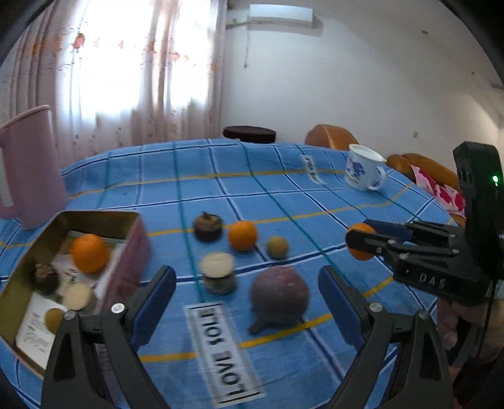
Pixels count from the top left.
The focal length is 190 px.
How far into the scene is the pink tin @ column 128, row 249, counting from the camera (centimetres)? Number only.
15
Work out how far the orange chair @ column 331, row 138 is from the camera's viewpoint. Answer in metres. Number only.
1.27
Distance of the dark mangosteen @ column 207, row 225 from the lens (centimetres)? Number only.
23
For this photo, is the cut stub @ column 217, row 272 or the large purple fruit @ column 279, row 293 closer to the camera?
large purple fruit
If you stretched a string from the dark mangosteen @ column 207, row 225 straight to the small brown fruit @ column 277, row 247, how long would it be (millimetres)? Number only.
87
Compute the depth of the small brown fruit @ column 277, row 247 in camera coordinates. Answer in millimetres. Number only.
211
